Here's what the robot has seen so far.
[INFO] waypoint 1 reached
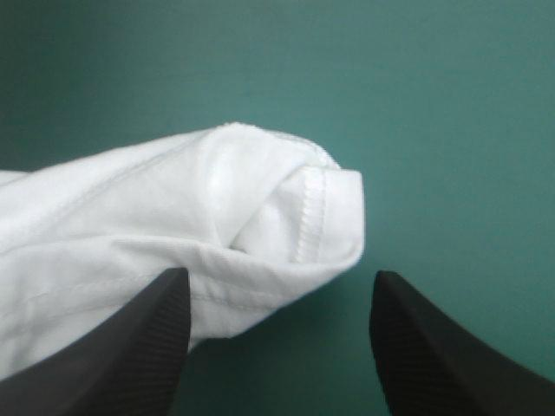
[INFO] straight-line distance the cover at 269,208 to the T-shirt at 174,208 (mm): 29
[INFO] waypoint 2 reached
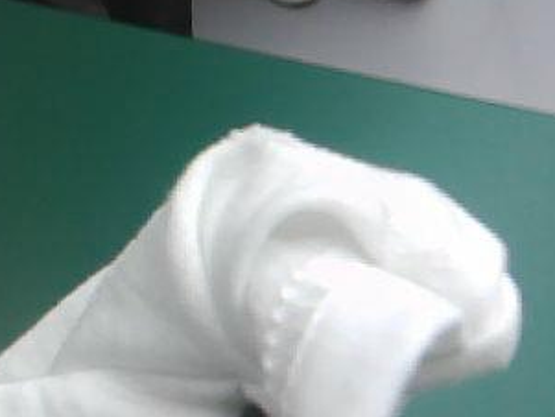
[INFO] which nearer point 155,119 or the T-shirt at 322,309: T-shirt at 322,309
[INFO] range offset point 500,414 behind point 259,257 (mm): 441
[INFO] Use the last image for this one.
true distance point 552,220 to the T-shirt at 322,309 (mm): 595
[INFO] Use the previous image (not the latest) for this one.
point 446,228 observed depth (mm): 159
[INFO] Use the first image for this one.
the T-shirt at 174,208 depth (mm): 129
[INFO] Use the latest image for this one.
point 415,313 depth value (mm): 110
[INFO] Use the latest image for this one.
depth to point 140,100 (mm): 781
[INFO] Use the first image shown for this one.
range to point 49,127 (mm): 146
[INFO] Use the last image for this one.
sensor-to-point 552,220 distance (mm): 673
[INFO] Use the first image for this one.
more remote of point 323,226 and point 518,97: point 518,97
